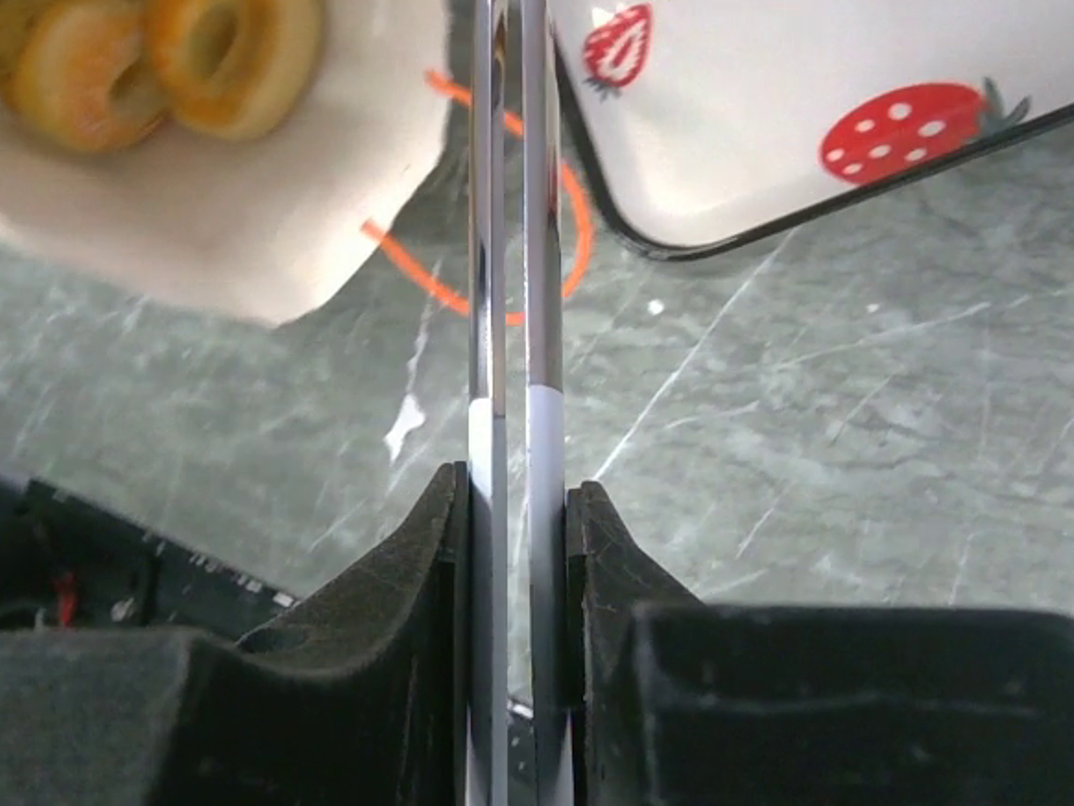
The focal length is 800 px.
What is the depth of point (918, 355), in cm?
35.2
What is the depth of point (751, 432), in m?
0.38
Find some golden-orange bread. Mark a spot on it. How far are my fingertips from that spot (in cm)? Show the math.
Where the fingertips would meet: pixel (533, 497), depth ~ 14.9 cm
Golden-orange bread: pixel (237, 13), depth ~ 33.2 cm
Forward = object depth - fingertip depth = 33.2 - 14.9 = 18.3 cm
Right of the fingertips ~ -13.1 cm
Down from the fingertips ~ -17.8 cm
Straight-line distance = sqrt(forward**2 + right**2 + down**2) = sqrt(18.3**2 + (-13.1)**2 + (-17.8)**2) = 28.7 cm
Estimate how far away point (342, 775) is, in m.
0.05
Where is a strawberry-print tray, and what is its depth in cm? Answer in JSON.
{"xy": [781, 87], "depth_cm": 35.5}
